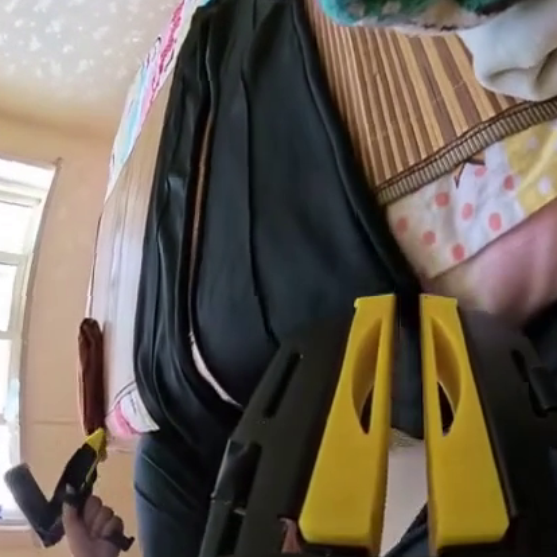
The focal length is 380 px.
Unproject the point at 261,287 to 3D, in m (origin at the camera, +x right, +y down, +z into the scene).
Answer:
(-0.014, 0.007, 0.318)

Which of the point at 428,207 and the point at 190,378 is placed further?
the point at 190,378

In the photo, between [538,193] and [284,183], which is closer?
[538,193]

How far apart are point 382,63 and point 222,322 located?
258 mm

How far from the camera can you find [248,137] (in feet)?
1.303

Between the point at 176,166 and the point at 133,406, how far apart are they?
40.7 centimetres

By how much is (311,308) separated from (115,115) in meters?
2.181

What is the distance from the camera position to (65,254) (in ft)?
5.996

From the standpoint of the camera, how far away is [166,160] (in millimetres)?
694

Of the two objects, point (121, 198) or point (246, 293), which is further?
point (121, 198)

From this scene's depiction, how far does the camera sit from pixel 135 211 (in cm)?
89.1

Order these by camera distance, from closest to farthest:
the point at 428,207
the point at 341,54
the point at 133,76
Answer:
the point at 428,207 → the point at 341,54 → the point at 133,76

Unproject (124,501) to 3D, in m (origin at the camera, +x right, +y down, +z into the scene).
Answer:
(-0.797, 0.996, 1.593)

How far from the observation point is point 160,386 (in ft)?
1.653

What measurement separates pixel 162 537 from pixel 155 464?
0.120m

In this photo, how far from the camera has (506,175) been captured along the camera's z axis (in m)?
0.155

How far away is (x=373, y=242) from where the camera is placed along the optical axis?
0.220 m

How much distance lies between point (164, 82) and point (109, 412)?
0.854m

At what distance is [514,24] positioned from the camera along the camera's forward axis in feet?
0.385

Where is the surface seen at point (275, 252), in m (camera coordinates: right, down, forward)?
(-0.003, -0.021, 0.311)

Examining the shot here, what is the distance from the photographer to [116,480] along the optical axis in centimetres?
161.0

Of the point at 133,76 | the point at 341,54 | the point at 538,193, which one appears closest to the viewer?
the point at 538,193

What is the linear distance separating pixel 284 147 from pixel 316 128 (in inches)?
1.68
